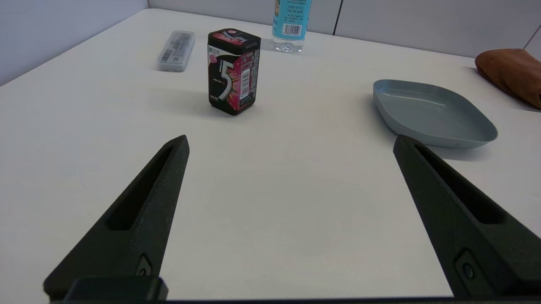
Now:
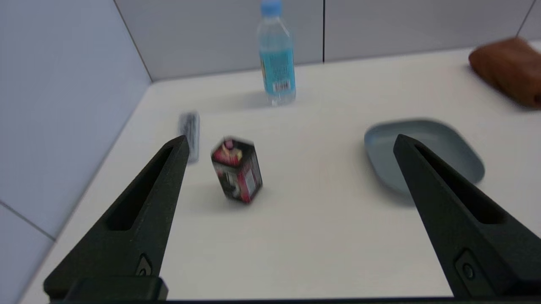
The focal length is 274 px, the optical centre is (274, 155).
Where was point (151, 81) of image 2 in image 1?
[148, 6]
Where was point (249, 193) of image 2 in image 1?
[240, 99]
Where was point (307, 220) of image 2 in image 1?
[302, 142]
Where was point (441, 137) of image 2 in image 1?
[450, 106]
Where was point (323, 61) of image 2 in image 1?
[333, 34]
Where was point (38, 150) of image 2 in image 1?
out of view
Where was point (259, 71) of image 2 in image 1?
[268, 25]
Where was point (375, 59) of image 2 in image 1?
[385, 44]
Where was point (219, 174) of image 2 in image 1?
[212, 58]
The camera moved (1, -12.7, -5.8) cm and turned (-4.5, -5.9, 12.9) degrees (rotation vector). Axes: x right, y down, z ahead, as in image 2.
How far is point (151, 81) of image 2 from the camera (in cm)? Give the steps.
Match in image 1: (148, 6)
Lens distortion: small
Corrected for the turn = (148, 6) rotated by (4.5, 5.9, -12.9) degrees = (144, 14)
Parallax in y = 14 − 81 = -67 px
Pixels from centre = 14 − 155 = -141 px
Depth = (focal length × move down − pixels from centre × move ahead) / parallax = (274 × (-12.7) − (-141) × (-5.8)) / (-67) = (-3479.8 − 817.8) / (-67) = -4297.6 / (-67) = 64.1 cm
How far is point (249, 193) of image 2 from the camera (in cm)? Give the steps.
Match in image 1: (240, 99)
Lens distortion: small
Corrected for the turn = (240, 99) rotated by (4.5, 5.9, -12.9) degrees = (254, 83)
Parallax in y = 83 − 193 = -110 px
Pixels from centre = 83 − 155 = -72 px
Depth = (focal length × move down − pixels from centre × move ahead) / parallax = (274 × (-12.7) − (-72) × (-5.8)) / (-110) = (-3479.8 − 417.6) / (-110) = -3897.4 / (-110) = 35.4 cm
